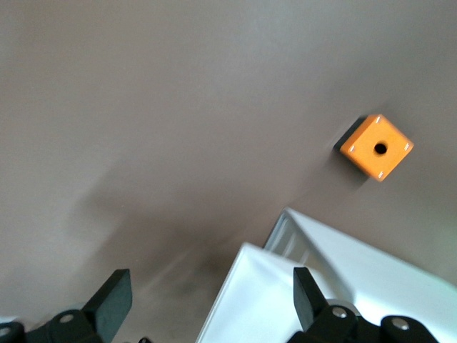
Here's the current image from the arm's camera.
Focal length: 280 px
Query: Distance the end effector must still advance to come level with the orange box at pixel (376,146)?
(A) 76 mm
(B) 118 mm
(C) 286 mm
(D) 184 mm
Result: (C)
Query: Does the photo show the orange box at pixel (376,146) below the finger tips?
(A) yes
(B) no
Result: (B)
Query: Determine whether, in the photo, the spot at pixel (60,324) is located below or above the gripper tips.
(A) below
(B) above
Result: (A)
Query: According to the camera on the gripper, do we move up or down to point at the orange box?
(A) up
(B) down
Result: (A)
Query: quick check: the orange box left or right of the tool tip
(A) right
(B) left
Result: (A)
